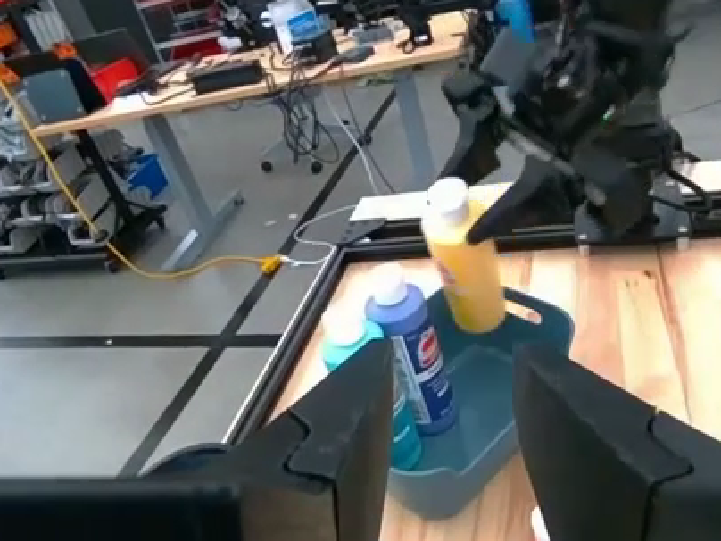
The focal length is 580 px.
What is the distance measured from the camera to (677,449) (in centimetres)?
6.1

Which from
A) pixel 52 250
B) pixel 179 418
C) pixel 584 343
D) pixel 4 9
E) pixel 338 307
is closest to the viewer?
pixel 584 343

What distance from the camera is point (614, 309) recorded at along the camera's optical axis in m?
0.578

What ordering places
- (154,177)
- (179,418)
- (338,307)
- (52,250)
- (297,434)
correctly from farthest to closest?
1. (154,177)
2. (52,250)
3. (179,418)
4. (338,307)
5. (297,434)

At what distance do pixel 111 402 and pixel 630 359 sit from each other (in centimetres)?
200.2

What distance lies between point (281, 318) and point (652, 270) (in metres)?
1.790

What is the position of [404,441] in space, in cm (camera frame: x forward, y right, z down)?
(47.0, 3.6, 14.0)

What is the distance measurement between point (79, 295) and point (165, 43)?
291.5 centimetres

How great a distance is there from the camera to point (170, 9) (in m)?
4.801

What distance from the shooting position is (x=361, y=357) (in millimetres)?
97

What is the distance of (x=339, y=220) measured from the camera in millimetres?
2829

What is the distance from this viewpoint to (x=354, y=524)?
0.071 meters

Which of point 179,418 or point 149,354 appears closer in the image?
point 179,418

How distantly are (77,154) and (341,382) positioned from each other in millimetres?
3105

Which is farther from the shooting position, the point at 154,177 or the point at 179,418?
the point at 154,177

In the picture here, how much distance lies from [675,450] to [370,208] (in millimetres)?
856

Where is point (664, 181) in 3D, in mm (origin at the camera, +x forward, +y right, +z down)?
(682, 375, -110)

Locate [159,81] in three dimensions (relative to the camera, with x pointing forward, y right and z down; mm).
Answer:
(2503, -847, -803)

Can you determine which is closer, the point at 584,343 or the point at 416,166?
the point at 584,343

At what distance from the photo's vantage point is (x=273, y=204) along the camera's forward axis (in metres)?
3.190

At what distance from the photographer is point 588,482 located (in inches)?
2.78

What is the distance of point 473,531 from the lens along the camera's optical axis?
431mm

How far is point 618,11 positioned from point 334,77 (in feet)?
5.613
